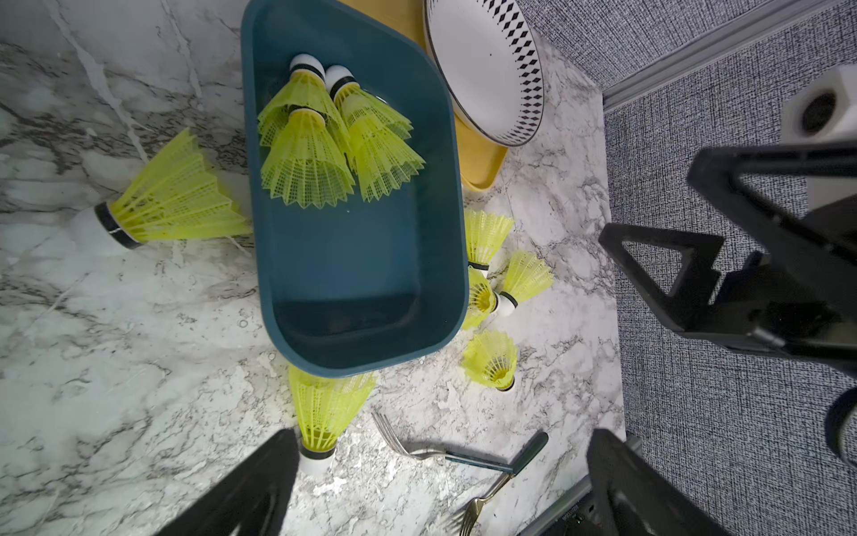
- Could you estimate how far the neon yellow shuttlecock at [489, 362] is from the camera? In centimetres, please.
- I'd estimate 33.8 cm.
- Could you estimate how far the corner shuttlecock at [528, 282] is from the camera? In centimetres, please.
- I'd estimate 37.8 cm.
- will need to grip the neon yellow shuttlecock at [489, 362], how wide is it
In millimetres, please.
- 60 mm or so.
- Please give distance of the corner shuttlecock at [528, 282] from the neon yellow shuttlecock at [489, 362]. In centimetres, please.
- Approximately 10.8 cm.
